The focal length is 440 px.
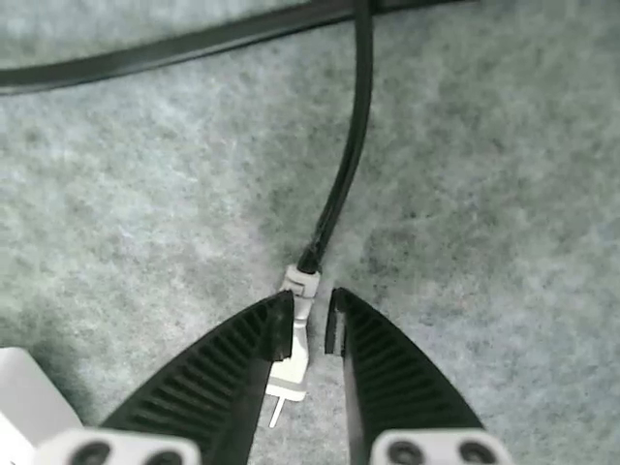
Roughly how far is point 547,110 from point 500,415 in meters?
0.10

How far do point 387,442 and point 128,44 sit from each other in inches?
4.20

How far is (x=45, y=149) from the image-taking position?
0.12 metres

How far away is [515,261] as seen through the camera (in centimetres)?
12.7

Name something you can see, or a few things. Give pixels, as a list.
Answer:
- black cord (354, 145)
- held plug (292, 366)

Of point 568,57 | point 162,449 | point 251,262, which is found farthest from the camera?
point 251,262

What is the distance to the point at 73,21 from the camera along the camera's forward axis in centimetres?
11.0

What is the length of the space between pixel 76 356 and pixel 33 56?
0.325 ft

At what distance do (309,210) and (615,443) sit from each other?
134 millimetres

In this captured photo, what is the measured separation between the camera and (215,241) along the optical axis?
13.3cm

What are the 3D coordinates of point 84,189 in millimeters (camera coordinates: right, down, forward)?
(-64, -11, 129)

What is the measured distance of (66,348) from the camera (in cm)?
15.4

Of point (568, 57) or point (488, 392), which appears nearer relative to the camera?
point (568, 57)

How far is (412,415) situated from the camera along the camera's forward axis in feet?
0.27

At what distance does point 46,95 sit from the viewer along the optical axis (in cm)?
11.9

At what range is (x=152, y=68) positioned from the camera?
11.3 cm

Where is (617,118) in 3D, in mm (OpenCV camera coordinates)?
(78, -27, 110)

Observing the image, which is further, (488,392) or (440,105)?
(488,392)
